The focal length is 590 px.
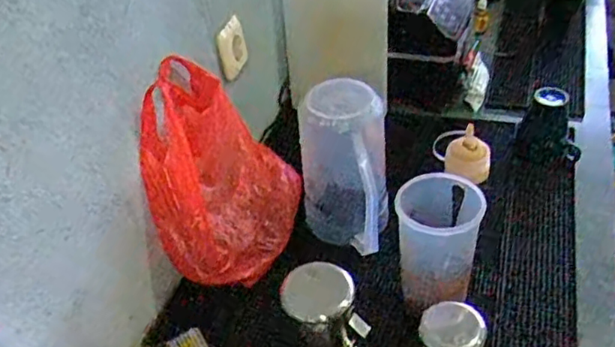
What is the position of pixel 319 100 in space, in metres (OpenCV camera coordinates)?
(0.017, -0.098, 0.812)

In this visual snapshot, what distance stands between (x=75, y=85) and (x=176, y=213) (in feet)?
0.691

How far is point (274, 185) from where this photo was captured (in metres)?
0.913

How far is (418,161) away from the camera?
1118mm

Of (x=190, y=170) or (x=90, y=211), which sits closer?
(x=90, y=211)

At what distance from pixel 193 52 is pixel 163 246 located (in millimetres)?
282

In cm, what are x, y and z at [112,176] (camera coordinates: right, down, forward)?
(-23.2, 0.5, 71.1)

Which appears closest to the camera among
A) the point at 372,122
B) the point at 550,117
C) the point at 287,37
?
the point at 372,122

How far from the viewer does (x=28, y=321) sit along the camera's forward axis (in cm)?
59.4

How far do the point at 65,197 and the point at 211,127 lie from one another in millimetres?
251

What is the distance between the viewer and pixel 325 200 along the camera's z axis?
890 millimetres

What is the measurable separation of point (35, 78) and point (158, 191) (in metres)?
0.232

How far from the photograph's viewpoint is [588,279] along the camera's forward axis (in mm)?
860

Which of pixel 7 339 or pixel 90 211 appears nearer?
pixel 7 339

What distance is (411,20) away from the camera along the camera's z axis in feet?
3.620

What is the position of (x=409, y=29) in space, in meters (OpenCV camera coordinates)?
(0.191, -0.264, 1.118)

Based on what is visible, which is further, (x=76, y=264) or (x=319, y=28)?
(x=319, y=28)

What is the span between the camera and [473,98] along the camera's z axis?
3.861 feet

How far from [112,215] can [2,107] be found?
208 millimetres

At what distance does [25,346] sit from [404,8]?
2.739 ft

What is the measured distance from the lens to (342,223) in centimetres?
89.5

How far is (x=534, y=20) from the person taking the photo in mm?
1640

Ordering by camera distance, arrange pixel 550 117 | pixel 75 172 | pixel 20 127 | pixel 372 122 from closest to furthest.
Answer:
pixel 20 127, pixel 75 172, pixel 372 122, pixel 550 117
